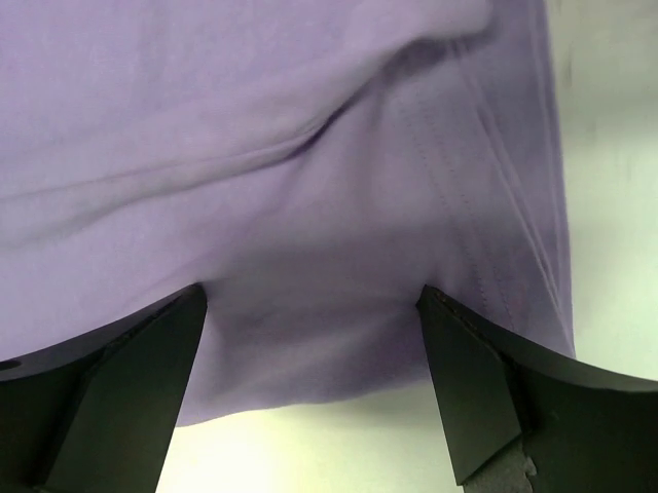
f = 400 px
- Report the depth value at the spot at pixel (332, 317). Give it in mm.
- Roughly 157 millimetres.
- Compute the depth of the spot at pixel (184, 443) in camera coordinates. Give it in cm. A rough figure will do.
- I'd estimate 19 centimetres.
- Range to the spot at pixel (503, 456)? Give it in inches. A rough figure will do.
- Roughly 3 inches from the viewpoint.
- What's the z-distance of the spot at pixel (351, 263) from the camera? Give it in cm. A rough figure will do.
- It's 15 centimetres away.
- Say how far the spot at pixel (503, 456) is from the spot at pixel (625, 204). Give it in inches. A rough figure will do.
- Around 4 inches.
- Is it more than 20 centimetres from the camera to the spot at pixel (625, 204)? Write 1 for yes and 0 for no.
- 0
